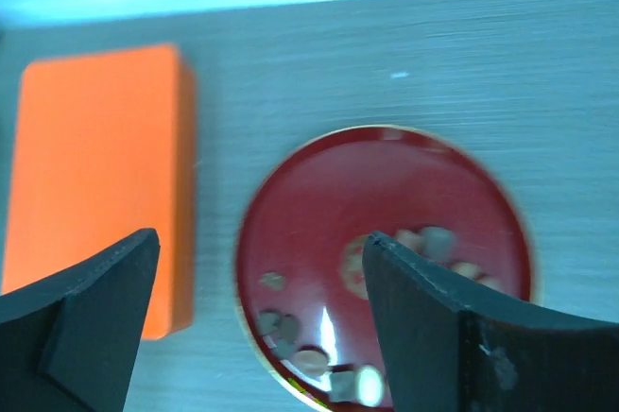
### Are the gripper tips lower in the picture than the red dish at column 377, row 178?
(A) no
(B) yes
(B)

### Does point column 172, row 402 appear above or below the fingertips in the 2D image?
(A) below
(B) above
(A)

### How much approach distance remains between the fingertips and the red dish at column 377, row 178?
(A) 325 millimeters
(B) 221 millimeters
(B)

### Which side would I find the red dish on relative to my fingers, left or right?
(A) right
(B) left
(A)

